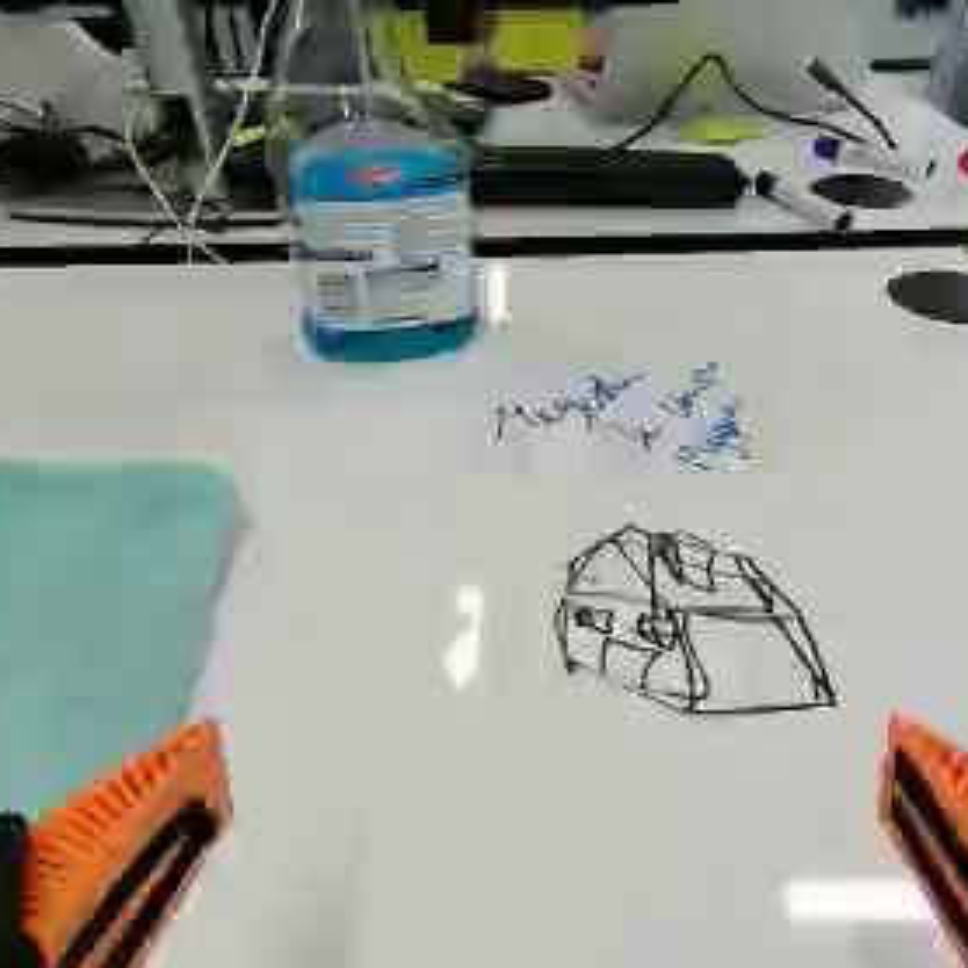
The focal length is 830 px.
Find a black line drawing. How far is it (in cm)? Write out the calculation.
Pixel: (694, 628)
Edge pixels: (564, 581), (828, 669)
Span in pixels = √((828 − 564)² + (669 − 581)²) = 278 px
Actual span ≈ 11.3 cm
Distance = focal length × actual span ÷ span in pixels = 830 × 11.3 ÷ 278 = 33.7 cm
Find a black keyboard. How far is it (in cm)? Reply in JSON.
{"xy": [618, 175], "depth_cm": 70.8}
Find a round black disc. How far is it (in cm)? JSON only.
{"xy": [955, 297], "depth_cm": 58.4}
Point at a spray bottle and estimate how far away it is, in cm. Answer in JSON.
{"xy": [381, 217], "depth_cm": 46.1}
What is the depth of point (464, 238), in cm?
49.2
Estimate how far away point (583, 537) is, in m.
0.38
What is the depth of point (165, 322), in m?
0.55
